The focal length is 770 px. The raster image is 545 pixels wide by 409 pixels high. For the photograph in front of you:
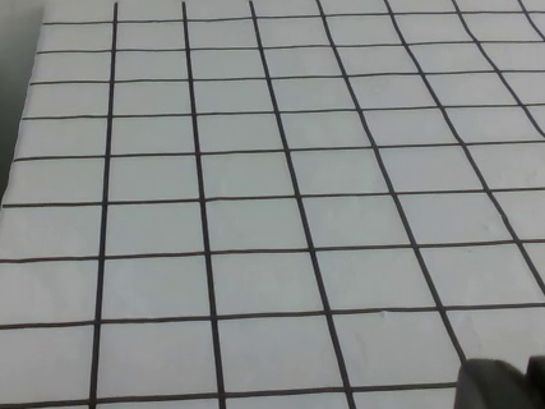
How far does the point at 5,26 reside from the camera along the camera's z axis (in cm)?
56.7

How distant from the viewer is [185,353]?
32.8 centimetres

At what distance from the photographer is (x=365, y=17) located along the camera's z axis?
584 mm

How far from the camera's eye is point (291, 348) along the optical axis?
33.5 cm

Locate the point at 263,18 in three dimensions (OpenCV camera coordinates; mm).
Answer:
(-7, -137, 573)

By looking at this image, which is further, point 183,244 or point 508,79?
point 508,79

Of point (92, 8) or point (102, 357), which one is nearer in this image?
point (102, 357)

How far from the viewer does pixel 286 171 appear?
17.06 inches

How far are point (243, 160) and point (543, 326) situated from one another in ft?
0.587

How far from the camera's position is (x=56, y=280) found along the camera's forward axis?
1.170 ft

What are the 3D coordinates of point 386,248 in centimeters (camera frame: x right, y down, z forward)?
(5.6, 2.2, 38.9)

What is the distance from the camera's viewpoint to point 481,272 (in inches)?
14.95

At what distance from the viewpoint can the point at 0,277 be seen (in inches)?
14.02

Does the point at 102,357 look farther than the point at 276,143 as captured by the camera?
No

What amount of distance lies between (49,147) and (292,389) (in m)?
0.212

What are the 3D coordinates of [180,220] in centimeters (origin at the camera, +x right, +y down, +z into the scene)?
(-4.7, 0.8, 39.5)

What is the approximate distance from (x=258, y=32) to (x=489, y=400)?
484mm

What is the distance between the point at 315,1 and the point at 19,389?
0.386 meters

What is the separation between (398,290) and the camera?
1.202ft

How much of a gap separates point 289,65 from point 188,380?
0.886ft

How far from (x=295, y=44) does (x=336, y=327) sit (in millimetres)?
262
